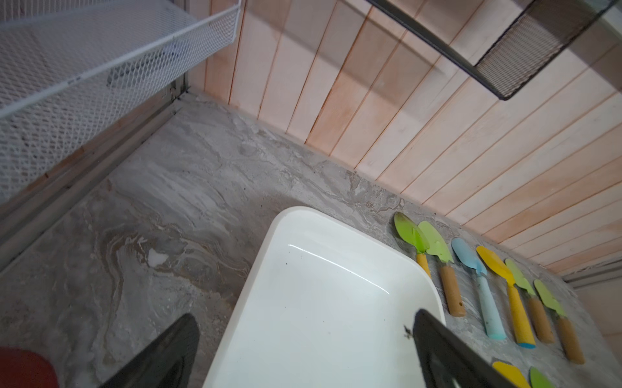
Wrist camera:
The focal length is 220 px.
Prompt: Is the white storage box located at 320,302 less than 100 mm away from where the picture was taken?
A: No
B: Yes
Response: A: No

Prompt: Please tell me whether pixel 345,311 or pixel 506,106 is farther from the camera.
A: pixel 506,106
B: pixel 345,311
Response: A: pixel 506,106

Prompt: depth of pixel 286,66 relative to pixel 65,121, how much more
A: 252 mm
B: 149 mm
Response: A: 252 mm

Prompt: Does pixel 477,132 or pixel 475,237 sit farther from the camera?
A: pixel 477,132
B: pixel 475,237
Response: B: pixel 475,237

Prompt: how far away is pixel 388,63 from the camera in this shot
A: 189 mm
B: 49 mm
C: 370 mm
D: 97 mm
Response: C: 370 mm

Prompt: I need the actual distance from pixel 345,311 to the white storage box located at 320,302, not the on-screen one.
A: 67 mm
B: 38 mm
Response: B: 38 mm

Prompt: Q: distance between pixel 286,66 and pixel 506,106?
A: 397 mm
B: 199 mm
C: 141 mm
D: 281 mm
Response: A: 397 mm

